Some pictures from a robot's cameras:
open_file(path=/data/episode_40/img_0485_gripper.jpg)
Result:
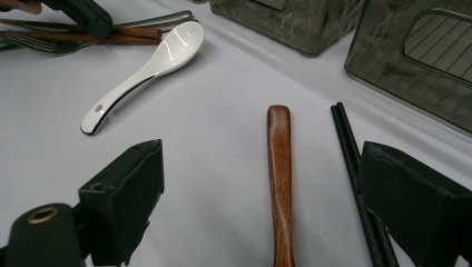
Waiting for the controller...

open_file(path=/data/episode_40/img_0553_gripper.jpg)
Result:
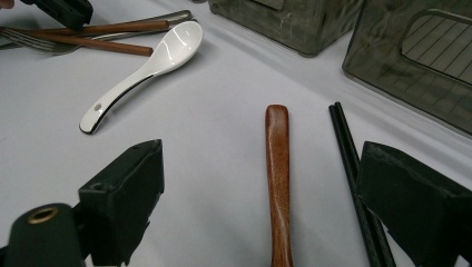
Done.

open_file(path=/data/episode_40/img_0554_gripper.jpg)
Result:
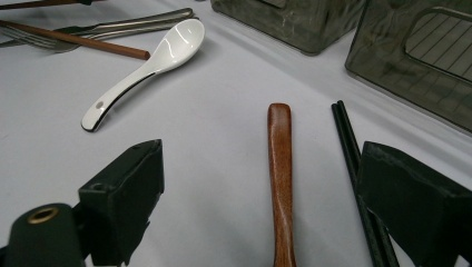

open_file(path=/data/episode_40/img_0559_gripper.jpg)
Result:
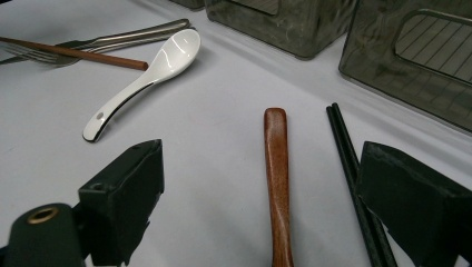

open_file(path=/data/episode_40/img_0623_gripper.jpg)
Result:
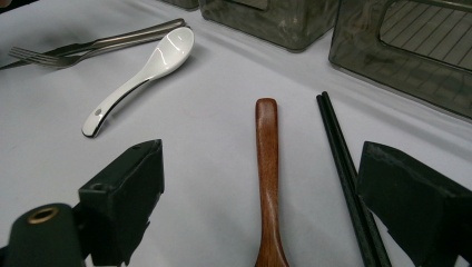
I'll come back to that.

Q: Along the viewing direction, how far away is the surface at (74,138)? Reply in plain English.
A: Roughly 7.6 inches.
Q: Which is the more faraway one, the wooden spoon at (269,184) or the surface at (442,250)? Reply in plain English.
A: The wooden spoon at (269,184) is further.
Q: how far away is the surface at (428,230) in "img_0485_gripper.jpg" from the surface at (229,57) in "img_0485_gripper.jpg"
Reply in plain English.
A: 7.7 inches or so.
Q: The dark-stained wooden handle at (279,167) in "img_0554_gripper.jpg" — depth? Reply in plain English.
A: Depth: 5.5 inches.
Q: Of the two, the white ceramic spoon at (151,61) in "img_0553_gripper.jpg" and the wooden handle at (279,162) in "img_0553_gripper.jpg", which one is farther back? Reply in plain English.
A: The white ceramic spoon lies farther out.
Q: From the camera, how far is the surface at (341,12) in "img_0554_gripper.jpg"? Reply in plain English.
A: Roughly 7.9 inches.
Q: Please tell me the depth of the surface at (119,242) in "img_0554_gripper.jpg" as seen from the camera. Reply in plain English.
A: Estimated at 2.4 inches.
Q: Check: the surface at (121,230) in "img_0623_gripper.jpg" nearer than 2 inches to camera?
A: no
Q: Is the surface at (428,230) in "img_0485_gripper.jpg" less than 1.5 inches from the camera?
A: no
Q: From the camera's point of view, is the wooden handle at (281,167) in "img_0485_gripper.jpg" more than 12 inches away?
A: no
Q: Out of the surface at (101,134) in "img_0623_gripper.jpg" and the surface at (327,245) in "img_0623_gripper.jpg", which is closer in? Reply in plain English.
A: Closer: the surface at (327,245) in "img_0623_gripper.jpg"
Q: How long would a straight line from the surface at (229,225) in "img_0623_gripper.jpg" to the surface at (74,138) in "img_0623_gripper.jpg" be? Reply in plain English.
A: That's roughly 5.8 inches.
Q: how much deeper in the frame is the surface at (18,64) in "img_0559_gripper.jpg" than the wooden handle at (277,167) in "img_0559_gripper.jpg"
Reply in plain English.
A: Around 5.1 inches deeper.
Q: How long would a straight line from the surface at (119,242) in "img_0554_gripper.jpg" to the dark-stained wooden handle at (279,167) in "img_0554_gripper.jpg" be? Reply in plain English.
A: They're about 3.8 inches apart.
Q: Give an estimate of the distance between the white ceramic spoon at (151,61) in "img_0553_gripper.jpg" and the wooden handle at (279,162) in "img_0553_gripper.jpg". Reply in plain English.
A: Estimated: 5.7 inches.
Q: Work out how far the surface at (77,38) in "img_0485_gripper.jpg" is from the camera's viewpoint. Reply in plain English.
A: I'd say 10.1 inches.
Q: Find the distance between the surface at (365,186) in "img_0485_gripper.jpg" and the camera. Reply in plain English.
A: I'd say 3.4 inches.
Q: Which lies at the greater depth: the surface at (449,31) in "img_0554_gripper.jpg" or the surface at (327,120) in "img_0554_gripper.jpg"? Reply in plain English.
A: The more distant is the surface at (449,31) in "img_0554_gripper.jpg".
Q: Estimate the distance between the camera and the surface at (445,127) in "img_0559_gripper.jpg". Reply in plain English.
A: About 6.1 inches from the camera.
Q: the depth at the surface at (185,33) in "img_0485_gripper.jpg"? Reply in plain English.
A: It's 8.6 inches away.
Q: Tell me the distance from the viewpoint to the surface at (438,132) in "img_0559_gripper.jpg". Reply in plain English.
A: It's roughly 6.0 inches from the lens.
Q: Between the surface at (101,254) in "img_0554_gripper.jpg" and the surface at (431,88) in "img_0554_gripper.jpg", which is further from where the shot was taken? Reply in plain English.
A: Farther: the surface at (431,88) in "img_0554_gripper.jpg"
